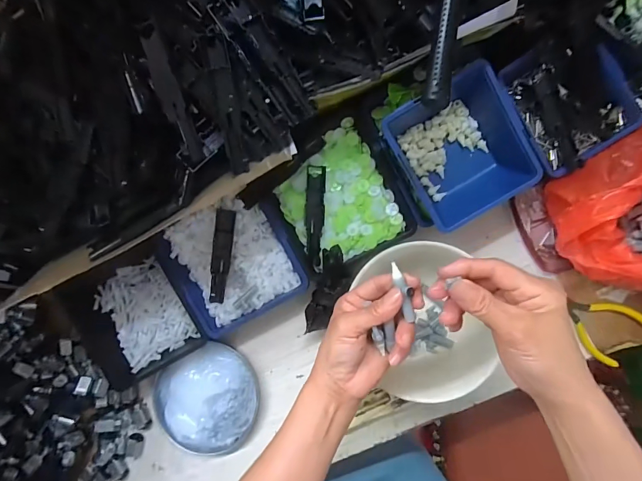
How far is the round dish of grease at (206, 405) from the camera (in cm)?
49.3
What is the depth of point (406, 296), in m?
0.289
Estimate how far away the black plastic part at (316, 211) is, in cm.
44.0
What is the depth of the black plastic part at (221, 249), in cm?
45.3
